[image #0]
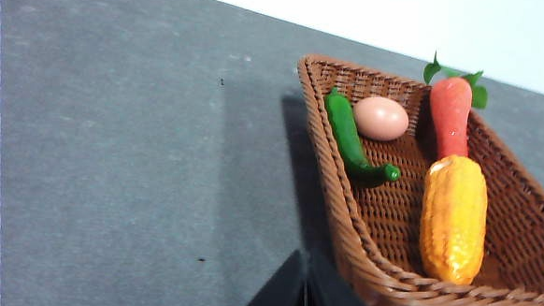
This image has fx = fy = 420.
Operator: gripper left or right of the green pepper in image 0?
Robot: left
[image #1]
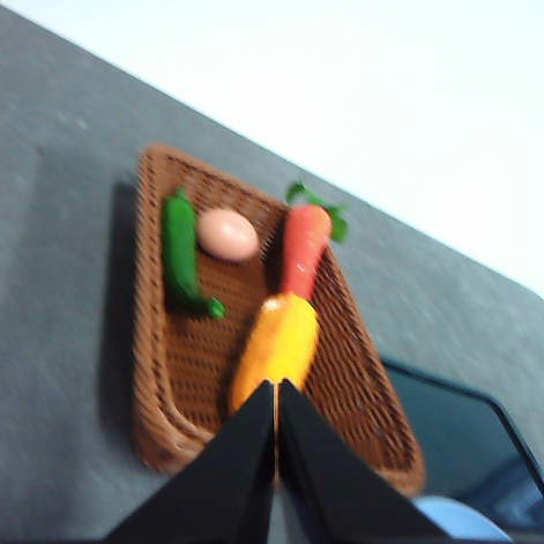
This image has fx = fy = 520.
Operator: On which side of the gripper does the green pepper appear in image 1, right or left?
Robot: left
